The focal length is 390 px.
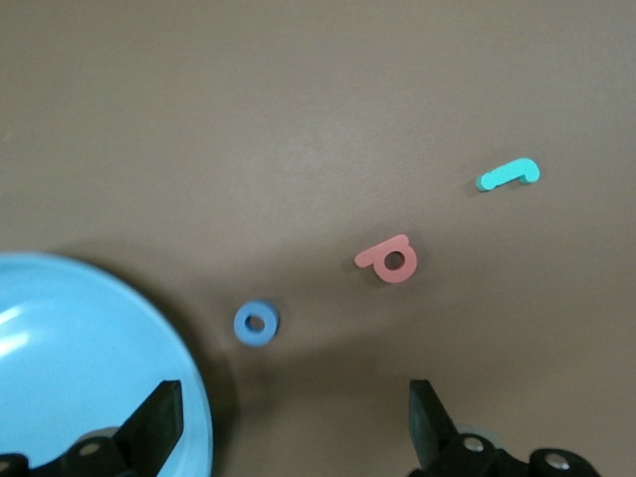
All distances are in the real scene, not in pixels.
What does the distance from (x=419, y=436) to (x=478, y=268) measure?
0.12m

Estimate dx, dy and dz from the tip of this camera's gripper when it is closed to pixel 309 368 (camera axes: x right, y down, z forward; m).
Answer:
(0.004, 0.011, 0.062)

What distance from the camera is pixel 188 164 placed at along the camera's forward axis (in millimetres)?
221

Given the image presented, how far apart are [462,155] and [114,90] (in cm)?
20.3

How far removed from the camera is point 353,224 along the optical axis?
0.22 m

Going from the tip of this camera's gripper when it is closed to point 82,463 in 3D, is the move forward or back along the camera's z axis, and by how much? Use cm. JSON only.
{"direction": "back", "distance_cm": 6.7}

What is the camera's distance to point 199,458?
0.21 m

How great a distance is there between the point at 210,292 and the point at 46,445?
0.428ft

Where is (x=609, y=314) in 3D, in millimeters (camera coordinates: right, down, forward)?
(170, 42, 225)

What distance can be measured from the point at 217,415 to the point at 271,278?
3.48 inches

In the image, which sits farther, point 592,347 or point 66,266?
point 592,347

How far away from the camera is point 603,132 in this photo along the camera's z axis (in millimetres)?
220

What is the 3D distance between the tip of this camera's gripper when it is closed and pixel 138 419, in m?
0.07

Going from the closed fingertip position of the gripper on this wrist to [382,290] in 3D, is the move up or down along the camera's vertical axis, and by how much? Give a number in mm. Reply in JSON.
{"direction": "up", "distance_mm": 34}

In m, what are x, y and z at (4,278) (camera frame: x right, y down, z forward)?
(-0.175, 0.020, 0.210)

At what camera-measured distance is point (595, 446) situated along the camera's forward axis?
0.750 feet

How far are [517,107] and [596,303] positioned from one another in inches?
4.88

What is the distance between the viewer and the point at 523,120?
0.22 m

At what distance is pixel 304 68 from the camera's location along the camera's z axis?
0.22m

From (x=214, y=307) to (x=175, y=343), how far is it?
0.096 ft

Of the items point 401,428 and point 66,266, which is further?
point 401,428

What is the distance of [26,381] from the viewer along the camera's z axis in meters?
0.22

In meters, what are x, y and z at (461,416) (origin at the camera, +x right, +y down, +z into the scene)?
(0.084, 0.104, 0.228)

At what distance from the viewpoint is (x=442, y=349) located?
22.6 centimetres
